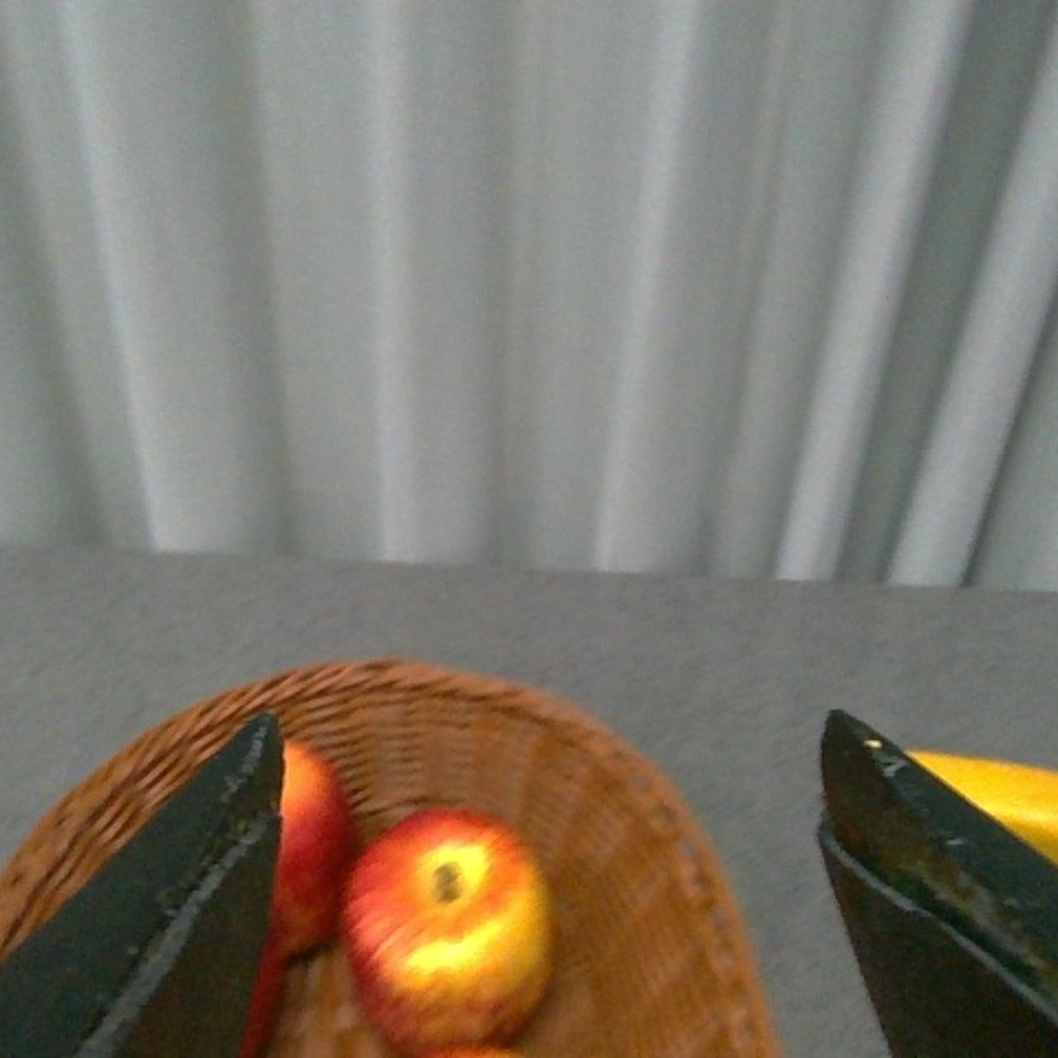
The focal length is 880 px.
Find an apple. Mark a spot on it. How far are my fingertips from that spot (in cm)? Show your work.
Where the fingertips would meet: at (532, 727), depth ≈ 10.2 cm
Apple: at (448, 924), depth ≈ 26.5 cm
Ahead = object depth - fingertip depth = 26.5 - 10.2 = 16.3 cm
Right of the fingertips ≈ -1.1 cm
Down from the fingertips ≈ 9.4 cm
Distance = √(ahead² + right² + down²) = √(16.3² + (-1.1)² + 9.4²) = 18.8 cm
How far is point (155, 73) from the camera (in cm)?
46.3
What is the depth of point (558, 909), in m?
0.331
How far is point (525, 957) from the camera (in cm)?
26.3
